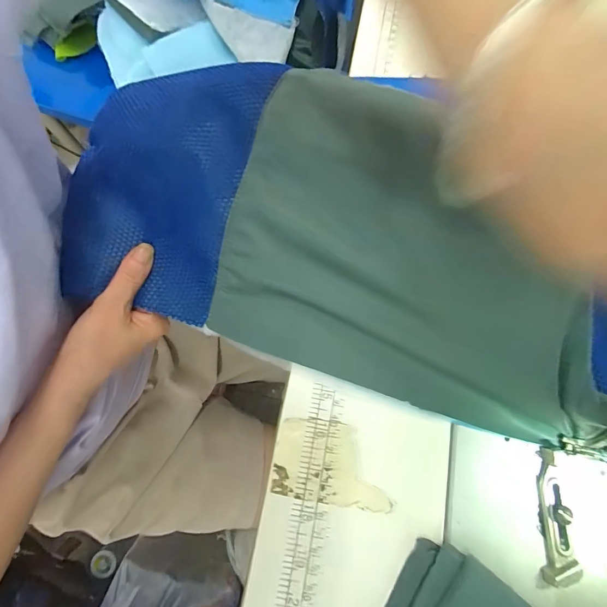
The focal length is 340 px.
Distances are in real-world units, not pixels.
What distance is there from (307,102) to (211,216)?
0.101 meters

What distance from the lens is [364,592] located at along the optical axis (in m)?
0.218

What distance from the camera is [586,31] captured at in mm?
90

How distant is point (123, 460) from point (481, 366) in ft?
1.188

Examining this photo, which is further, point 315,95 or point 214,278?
point 214,278

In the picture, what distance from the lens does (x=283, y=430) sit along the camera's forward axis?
0.235m

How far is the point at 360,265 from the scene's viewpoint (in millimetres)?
222

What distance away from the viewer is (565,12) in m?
0.091

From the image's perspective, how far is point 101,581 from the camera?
651mm

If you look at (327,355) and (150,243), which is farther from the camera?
(150,243)

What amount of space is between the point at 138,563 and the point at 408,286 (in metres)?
0.695

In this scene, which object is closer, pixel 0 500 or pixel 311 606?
pixel 311 606

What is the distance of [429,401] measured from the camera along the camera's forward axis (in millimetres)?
241

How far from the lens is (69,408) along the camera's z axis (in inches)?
10.19

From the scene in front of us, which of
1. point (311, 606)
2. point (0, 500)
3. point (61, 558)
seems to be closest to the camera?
point (311, 606)

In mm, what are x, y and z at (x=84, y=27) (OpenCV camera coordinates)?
(-381, -481, 591)

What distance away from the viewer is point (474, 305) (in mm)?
200

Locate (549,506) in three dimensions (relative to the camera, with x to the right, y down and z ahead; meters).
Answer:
(0.164, 0.135, 0.226)

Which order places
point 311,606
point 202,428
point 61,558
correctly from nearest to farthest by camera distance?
point 311,606
point 202,428
point 61,558

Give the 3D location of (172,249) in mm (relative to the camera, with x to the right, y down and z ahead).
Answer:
(-105, -43, 271)

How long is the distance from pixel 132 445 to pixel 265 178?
0.322 meters

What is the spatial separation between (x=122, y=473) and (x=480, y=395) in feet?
1.160

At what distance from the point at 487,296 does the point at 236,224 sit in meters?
0.173
